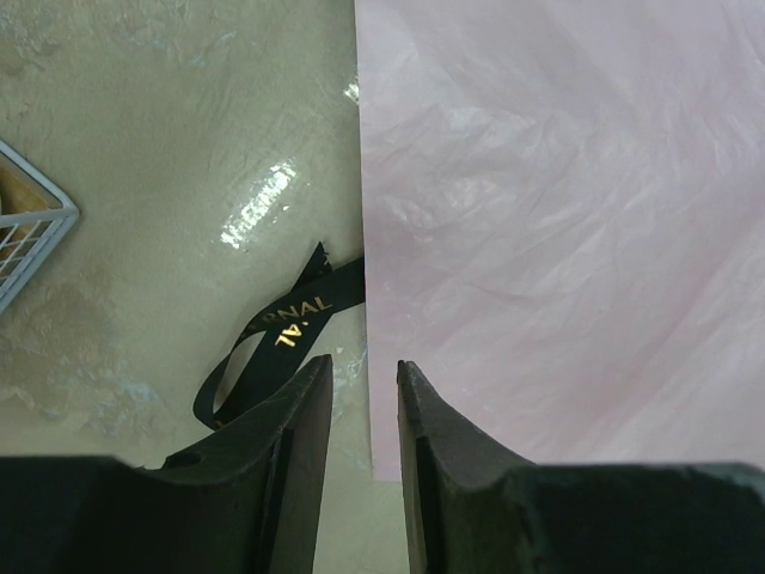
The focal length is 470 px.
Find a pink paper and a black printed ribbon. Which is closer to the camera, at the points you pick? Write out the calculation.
Pink paper: at (564, 150), depth ~ 21.4 cm
Black printed ribbon: at (293, 322), depth ~ 24.6 cm
Depths: 21.4 < 24.6
Closer: pink paper
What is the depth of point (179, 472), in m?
0.060
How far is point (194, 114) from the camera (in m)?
0.216
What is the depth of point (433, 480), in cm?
6.0
